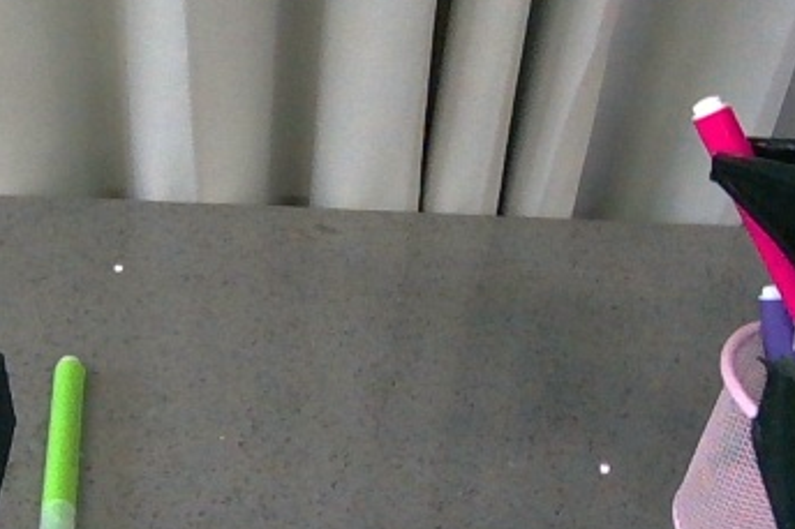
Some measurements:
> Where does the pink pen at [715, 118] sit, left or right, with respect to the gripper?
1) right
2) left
1
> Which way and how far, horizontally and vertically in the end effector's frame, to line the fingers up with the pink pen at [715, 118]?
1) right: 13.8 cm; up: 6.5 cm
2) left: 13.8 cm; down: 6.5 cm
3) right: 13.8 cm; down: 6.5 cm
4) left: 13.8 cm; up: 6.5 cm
3
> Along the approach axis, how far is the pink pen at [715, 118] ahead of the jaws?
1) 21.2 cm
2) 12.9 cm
1
